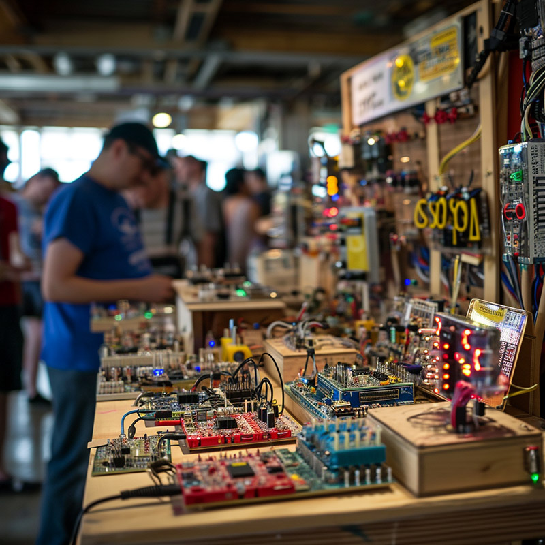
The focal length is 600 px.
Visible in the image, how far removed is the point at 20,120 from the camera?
520 inches

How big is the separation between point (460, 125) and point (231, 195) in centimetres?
531

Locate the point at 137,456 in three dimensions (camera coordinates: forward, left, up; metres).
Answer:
(1.60, 0.36, -0.49)

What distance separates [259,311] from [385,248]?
753 mm

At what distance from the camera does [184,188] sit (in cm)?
617

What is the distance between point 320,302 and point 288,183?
1924 mm

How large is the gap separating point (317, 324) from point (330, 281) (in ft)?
4.89

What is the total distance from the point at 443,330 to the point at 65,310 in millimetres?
2058

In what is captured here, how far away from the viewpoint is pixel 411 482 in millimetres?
1399

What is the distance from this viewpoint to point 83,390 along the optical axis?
2904 mm

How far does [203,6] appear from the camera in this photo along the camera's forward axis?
20.0 ft

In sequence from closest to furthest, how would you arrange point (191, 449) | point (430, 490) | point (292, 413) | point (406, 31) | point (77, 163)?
1. point (430, 490)
2. point (191, 449)
3. point (292, 413)
4. point (406, 31)
5. point (77, 163)

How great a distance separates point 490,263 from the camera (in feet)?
7.36

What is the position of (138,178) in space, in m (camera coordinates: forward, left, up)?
(3.24, 0.72, 0.50)

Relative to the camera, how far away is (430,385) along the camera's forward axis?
196cm

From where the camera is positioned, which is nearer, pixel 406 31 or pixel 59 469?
pixel 59 469

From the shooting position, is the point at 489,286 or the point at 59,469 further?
the point at 59,469

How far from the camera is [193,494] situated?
131 centimetres

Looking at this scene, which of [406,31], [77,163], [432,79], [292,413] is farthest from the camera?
[77,163]

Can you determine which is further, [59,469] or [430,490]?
[59,469]

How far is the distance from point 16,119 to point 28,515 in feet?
37.2

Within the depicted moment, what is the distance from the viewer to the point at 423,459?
1369mm

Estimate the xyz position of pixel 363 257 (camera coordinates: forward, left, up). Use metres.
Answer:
(3.17, -0.48, 0.08)
